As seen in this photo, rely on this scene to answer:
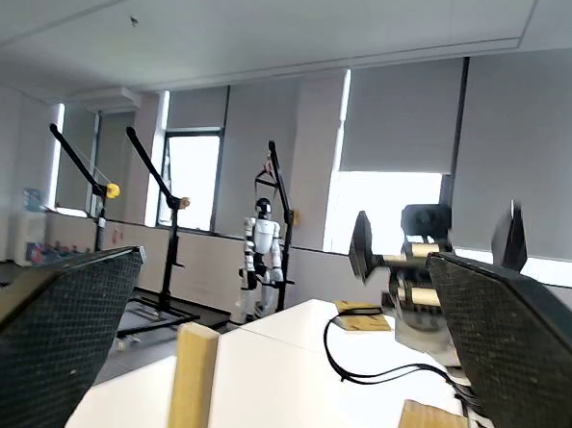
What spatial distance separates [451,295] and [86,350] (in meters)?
0.098

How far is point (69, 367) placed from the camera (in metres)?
0.066

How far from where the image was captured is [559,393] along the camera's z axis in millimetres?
49

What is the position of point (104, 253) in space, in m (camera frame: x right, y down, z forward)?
(-0.052, 0.011, 0.085)

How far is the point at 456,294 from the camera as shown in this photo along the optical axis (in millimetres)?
79

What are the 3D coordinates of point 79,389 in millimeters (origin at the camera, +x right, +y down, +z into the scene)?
(-51, 43, 70)

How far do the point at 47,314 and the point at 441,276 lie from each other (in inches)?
3.98

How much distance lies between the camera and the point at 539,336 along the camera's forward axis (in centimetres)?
5.5

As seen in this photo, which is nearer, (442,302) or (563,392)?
(563,392)

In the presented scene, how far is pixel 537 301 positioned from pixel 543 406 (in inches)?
0.78

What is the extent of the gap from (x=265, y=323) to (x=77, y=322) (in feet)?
3.171

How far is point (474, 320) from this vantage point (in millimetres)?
71

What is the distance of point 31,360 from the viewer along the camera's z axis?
0.187 feet

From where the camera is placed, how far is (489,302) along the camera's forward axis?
0.217ft

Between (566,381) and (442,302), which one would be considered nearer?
(566,381)

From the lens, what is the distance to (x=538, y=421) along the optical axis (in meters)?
0.052

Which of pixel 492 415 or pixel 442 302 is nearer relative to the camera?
pixel 492 415

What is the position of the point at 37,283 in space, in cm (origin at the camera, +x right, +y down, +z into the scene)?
(-5.2, 1.5, 6.2)

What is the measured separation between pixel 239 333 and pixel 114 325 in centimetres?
84.7

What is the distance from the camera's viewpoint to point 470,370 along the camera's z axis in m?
0.072

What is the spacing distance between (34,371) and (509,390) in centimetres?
9.9
